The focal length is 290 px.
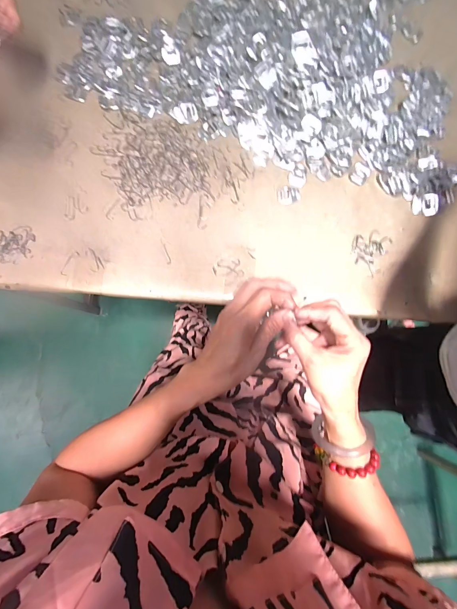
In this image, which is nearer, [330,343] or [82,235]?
[330,343]

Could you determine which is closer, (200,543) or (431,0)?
(200,543)

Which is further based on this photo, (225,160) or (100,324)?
(100,324)

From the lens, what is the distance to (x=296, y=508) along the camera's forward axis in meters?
0.35

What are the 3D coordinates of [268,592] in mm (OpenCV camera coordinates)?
(28, 206, 213)

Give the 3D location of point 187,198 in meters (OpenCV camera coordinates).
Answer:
(-0.072, -0.183, 0.484)

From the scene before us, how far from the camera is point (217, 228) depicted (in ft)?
1.58

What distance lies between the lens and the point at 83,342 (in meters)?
1.15

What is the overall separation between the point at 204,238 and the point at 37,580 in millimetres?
420

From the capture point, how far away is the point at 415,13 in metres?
0.57

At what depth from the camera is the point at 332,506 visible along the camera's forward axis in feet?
1.13

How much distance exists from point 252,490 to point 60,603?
0.23m

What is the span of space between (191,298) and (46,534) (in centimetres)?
31.7

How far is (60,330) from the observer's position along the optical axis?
1157mm

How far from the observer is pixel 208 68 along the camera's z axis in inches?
19.41

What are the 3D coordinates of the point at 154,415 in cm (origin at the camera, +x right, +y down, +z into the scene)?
(-7.7, 11.5, 29.7)

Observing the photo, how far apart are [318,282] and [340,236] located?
3.46 inches

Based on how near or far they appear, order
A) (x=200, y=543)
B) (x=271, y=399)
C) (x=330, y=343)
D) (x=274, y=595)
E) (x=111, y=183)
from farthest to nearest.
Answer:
(x=271, y=399) > (x=111, y=183) > (x=330, y=343) > (x=200, y=543) > (x=274, y=595)

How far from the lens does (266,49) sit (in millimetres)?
480

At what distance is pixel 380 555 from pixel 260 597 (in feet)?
0.61

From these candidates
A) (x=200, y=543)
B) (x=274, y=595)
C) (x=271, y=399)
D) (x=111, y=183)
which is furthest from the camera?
(x=271, y=399)

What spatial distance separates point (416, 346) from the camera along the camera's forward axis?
0.50 m

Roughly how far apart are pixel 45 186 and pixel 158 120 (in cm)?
22.8
